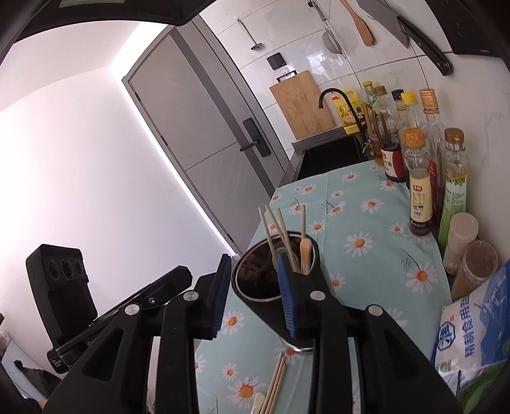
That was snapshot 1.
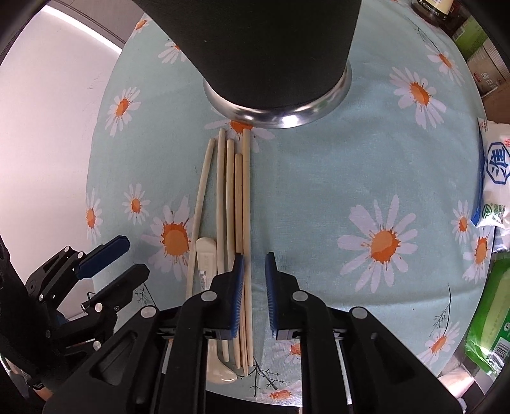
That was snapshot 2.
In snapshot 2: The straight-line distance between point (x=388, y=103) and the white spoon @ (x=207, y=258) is 7 inches.
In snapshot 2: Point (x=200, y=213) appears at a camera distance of 5 inches.
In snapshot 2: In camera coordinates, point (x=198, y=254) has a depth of 5 inches.
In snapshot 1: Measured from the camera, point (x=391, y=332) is 2 inches away.
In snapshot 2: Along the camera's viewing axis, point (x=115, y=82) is 6 inches out.
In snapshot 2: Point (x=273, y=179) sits 5 inches from the camera.
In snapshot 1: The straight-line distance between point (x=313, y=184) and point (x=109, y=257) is 52 inches.
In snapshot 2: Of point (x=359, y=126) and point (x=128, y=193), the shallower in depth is point (x=359, y=126).
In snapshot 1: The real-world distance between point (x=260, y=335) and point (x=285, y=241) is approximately 8 inches.
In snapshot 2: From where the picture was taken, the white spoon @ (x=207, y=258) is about 5 inches away.
